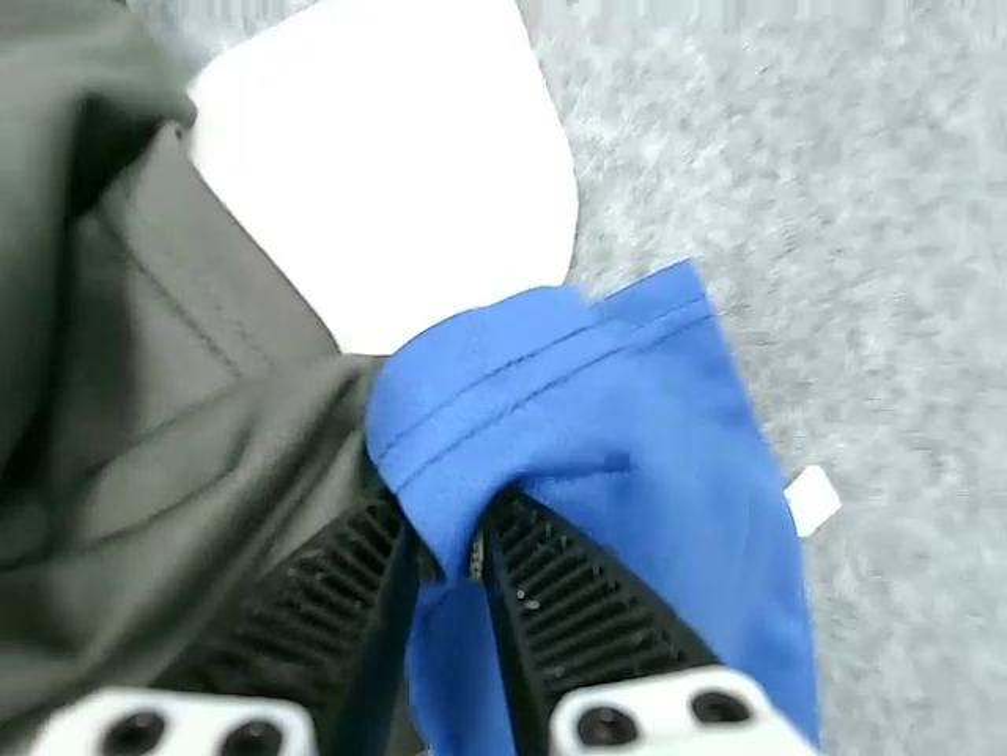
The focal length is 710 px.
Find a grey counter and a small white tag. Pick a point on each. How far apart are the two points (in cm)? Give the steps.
Grey counter: pixel (881, 191), depth: about 21.9 cm
Small white tag: pixel (809, 500), depth: about 22.1 cm
Offset across the image: about 9.7 cm
Depth offset = 22.1 - 21.9 = 0.2 cm
Distance = sqrt(offset across the image^2 + depth offset^2) = sqrt(9.7^2 + 0.2^2) = 9.7 cm
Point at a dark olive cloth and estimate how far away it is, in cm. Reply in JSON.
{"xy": [125, 396], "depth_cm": 16.9}
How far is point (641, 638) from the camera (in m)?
0.09
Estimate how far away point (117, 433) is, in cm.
16.8
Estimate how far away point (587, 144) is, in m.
0.20
